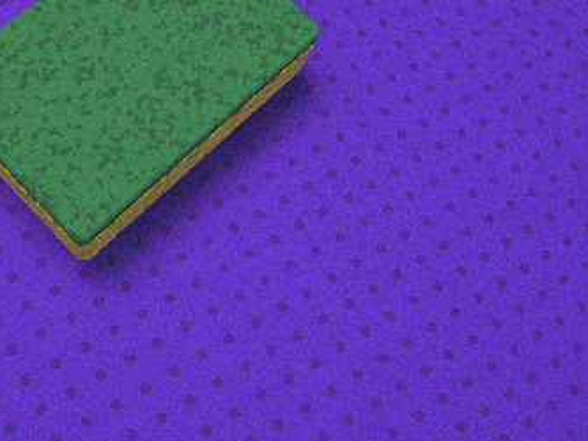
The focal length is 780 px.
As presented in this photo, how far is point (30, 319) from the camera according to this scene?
23.8 cm

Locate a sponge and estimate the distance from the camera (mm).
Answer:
[126,75], 235 mm

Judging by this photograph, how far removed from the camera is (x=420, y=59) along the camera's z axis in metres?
0.295

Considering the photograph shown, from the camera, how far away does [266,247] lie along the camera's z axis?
0.262 m

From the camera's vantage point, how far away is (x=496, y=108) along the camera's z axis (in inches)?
11.67

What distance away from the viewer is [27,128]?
0.224 meters

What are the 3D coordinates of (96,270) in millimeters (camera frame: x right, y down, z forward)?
(-64, 16, 246)

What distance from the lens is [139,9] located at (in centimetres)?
24.2

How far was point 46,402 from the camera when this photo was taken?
0.233m

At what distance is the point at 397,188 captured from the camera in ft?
0.914
